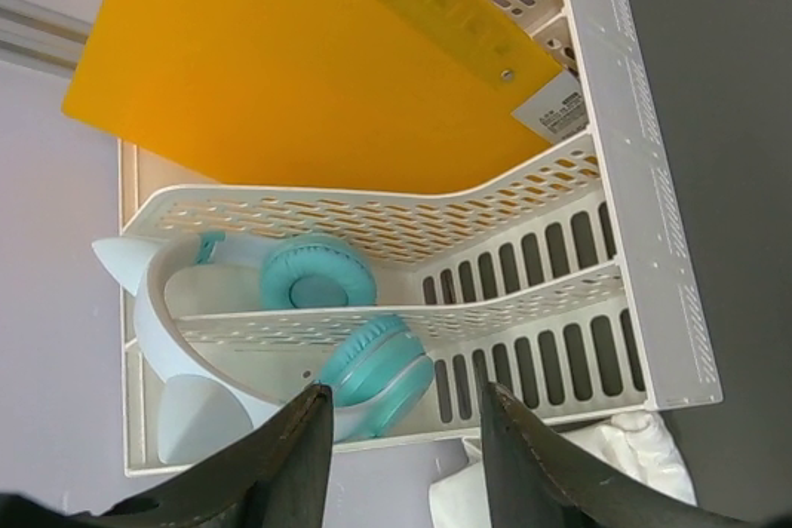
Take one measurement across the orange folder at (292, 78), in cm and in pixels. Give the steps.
Physical size ≈ 29.2 cm
Endpoints: (74, 78), (552, 78)
Size in the image = 552 - 74 = 478 px
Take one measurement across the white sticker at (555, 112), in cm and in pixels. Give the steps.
Physical size ≈ 3.7 cm
Endpoints: (533, 130), (580, 93)
Size in the image = sqrt((580 - 533)^2 + (130 - 93)^2) = 60 px
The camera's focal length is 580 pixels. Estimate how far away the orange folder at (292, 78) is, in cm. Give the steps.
Depth = focal length * physical size / size in the image = 580 * 29.2 / 478 = 35.4 cm
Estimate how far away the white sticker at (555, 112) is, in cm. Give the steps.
Depth = focal length * physical size / size in the image = 580 * 3.7 / 60 = 35.8 cm
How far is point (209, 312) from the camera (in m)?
0.402
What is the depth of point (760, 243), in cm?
34.3
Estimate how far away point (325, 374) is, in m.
0.359
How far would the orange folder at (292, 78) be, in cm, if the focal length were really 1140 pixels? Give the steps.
Depth = focal length * physical size / size in the image = 1140 * 29.2 / 478 = 69.6 cm
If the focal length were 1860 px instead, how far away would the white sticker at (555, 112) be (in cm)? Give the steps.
Depth = focal length * physical size / size in the image = 1860 * 3.7 / 60 = 114.7 cm
